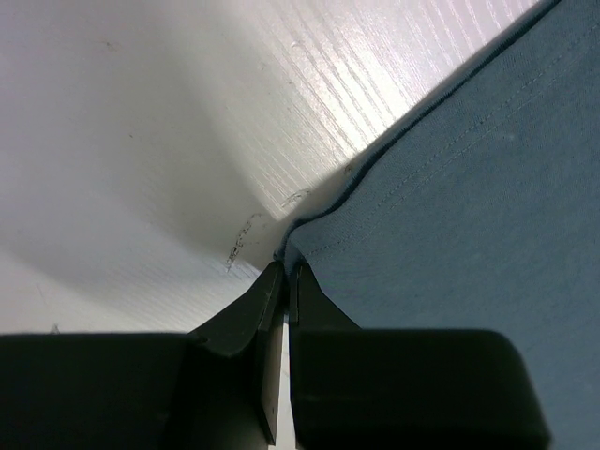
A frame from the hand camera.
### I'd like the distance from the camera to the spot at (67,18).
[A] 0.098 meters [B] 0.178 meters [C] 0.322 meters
A

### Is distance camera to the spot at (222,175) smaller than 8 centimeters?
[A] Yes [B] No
B

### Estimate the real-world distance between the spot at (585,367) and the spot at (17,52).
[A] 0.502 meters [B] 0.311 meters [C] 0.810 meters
B

